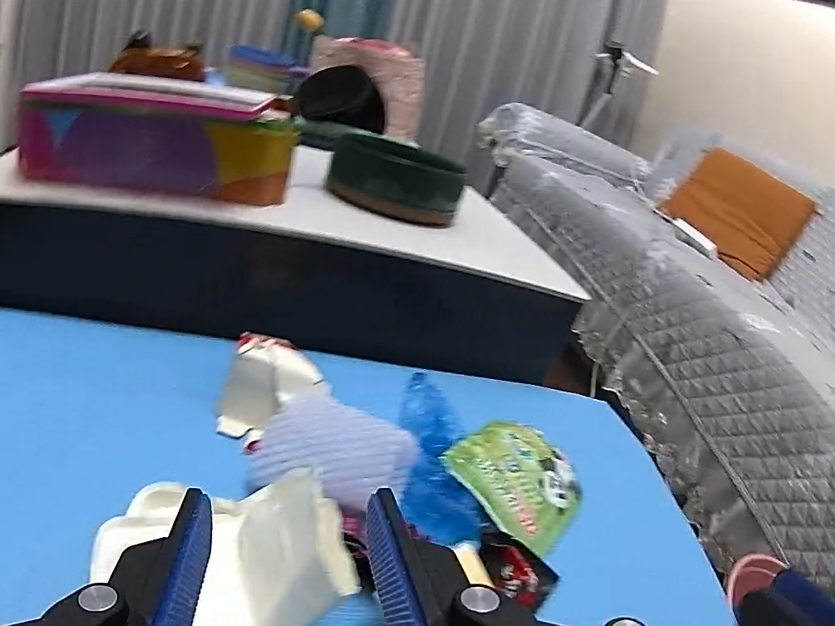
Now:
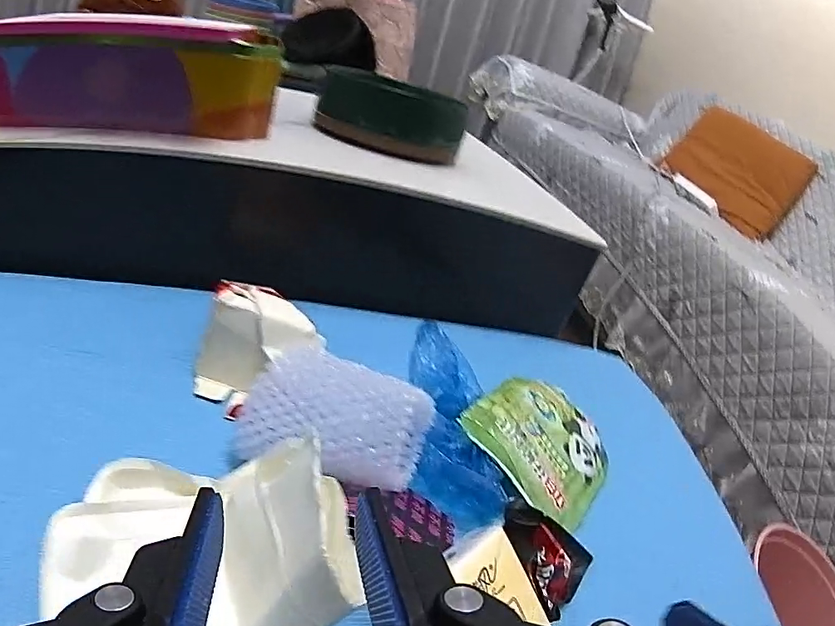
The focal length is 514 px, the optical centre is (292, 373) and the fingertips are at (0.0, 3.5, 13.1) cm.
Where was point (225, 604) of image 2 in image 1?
[240, 602]
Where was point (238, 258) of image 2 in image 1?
[256, 310]
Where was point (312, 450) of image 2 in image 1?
[313, 477]
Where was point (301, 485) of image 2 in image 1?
[305, 506]
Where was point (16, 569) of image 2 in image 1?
[66, 571]
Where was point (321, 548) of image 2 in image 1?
[319, 554]
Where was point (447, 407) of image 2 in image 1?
[432, 446]
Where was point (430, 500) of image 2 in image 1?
[415, 524]
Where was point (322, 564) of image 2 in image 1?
[319, 567]
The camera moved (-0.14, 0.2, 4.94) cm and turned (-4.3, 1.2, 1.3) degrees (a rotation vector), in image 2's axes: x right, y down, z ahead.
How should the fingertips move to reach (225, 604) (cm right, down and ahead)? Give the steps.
Same point in image 1: (240, 602)
Lens distortion: large, but it has little effect on this depth
Corrected for the turn = (240, 602) rotated by (4.3, -1.2, -1.3) degrees = (235, 559)
Disparity in y = 559 - 604 = -45 px
Pixels from centre = 559 - 373 = 186 px
Depth = (focal length * move down - pixels from centre * move ahead) / disparity = (514 * 0.2 - 186 * 4.94) / (-45) = (102.8 - 918.84) / (-45) = -816.04 / (-45) = 18.1 cm
Right of the camera ≈ -2.6 cm
Down from the camera ≈ 8.8 cm
Offset = (right, down, depth) - fingertips = (-2.6, 8.8, 18.1) - (0.0, 3.5, 13.1) = (-2.6, 5.3, 5.0) cm
If I closed now, would that point be between the fingertips? no
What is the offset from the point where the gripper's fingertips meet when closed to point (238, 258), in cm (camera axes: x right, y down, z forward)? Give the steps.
Same point in image 1: (256, 310)
Lens distortion: too large to triangulate
Depth ≈ 36.1 cm
Right of the camera ≈ -3.9 cm
Down from the camera ≈ -8.3 cm
Offset = (right, down, depth) - fingertips = (-3.9, -8.3, 36.1) - (0.0, 3.5, 13.1) = (-3.9, -11.8, 23.0) cm
If I closed now, would that point be between the fingertips? no
